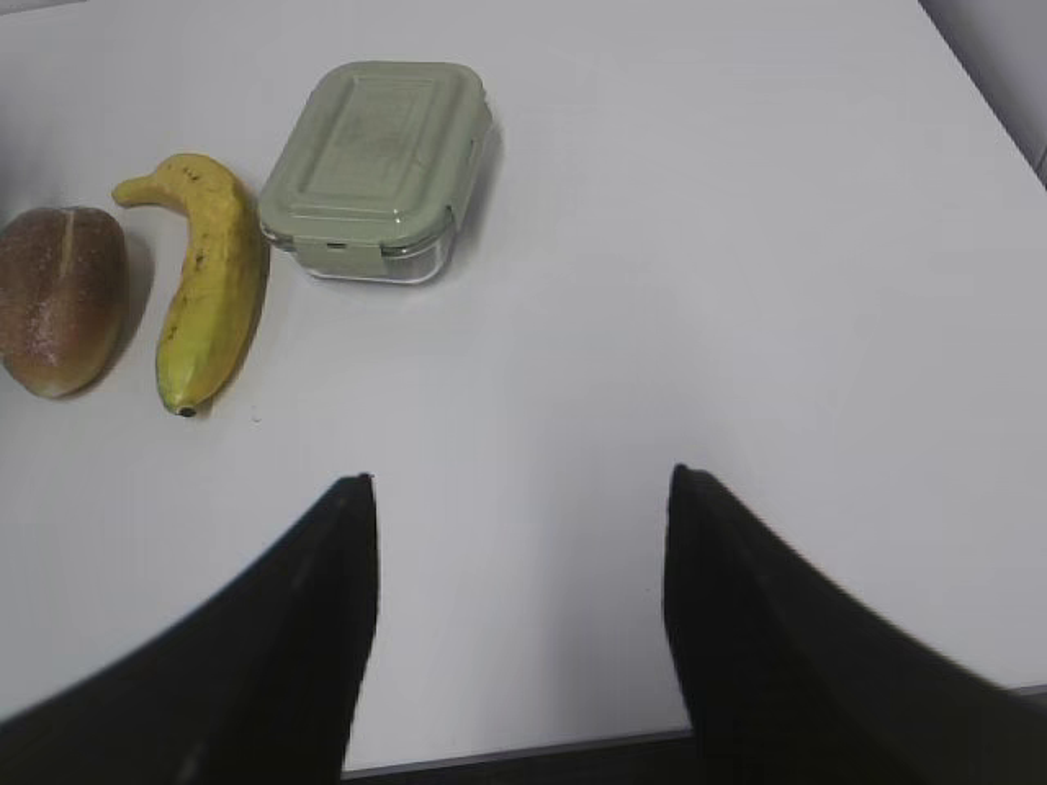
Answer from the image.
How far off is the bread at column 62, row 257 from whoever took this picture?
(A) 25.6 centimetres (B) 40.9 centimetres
B
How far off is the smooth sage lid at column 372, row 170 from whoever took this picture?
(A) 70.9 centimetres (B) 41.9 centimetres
B
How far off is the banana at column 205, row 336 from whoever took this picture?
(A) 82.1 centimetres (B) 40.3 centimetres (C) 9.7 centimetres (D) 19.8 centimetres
B
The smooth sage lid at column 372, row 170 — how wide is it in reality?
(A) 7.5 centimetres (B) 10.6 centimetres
B
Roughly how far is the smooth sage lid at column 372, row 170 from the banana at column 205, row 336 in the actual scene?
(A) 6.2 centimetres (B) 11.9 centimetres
B
